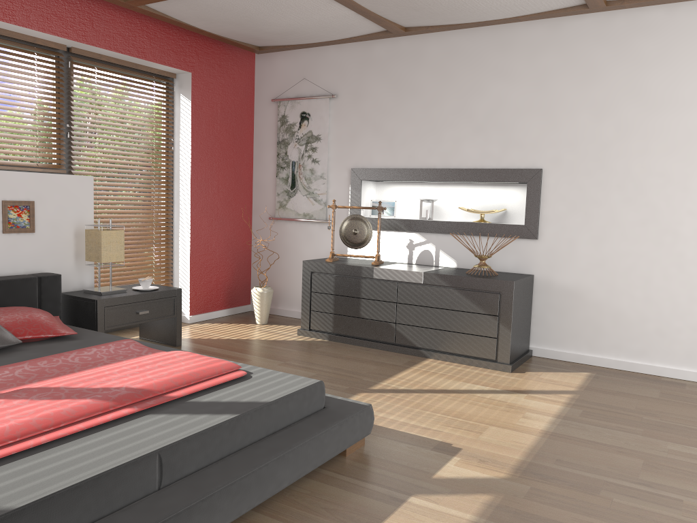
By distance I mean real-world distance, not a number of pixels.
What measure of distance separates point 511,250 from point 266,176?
7.90 feet

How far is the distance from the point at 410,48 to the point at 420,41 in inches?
4.0

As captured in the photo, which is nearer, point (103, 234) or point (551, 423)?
point (551, 423)

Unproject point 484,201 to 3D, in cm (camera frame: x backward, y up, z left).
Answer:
(-485, 48, -109)

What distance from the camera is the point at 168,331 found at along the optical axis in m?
4.39

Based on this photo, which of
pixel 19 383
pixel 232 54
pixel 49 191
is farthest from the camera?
pixel 232 54

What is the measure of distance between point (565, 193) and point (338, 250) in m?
1.96

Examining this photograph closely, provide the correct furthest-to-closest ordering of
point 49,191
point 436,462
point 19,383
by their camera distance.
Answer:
point 49,191 > point 436,462 > point 19,383

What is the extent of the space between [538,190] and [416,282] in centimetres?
111

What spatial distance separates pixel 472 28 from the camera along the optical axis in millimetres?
4549

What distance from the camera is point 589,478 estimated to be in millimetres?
2458

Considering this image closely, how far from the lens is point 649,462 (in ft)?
8.65

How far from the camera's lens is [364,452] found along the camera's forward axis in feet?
8.64

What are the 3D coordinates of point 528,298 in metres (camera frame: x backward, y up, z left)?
(-4.29, -0.26, -1.28)

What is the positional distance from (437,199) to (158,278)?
2422 millimetres

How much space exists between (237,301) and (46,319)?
2567 millimetres

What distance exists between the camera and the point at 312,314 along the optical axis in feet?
15.8

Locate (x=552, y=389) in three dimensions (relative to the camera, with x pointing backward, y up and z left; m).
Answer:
(-3.66, -0.77, -1.23)

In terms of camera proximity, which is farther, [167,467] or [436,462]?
[436,462]

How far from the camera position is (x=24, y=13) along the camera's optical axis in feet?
12.4

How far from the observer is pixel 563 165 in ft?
14.0

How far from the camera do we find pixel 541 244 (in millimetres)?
4389

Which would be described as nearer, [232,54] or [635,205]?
[635,205]
